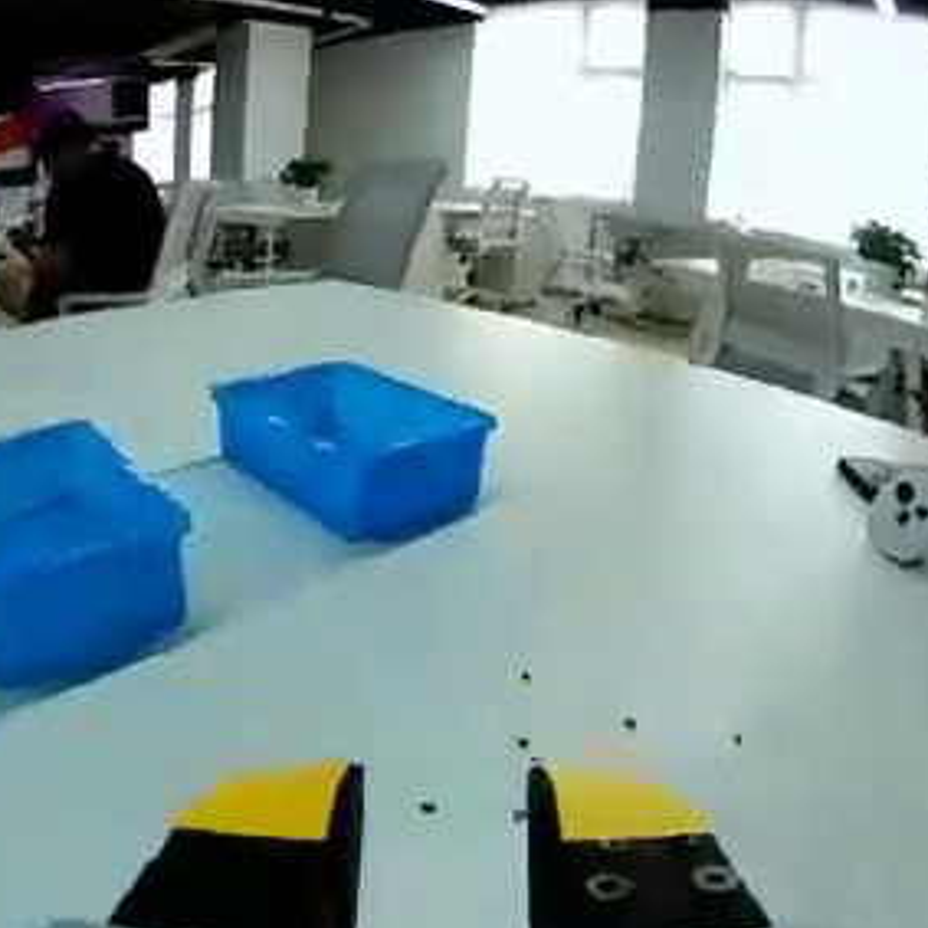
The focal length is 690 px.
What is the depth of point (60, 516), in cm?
38.3
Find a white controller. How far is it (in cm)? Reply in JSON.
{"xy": [923, 519], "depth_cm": 37.9}
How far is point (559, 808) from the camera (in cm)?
8.6
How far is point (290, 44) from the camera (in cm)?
505.1
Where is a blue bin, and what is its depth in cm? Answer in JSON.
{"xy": [414, 480], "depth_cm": 39.6}
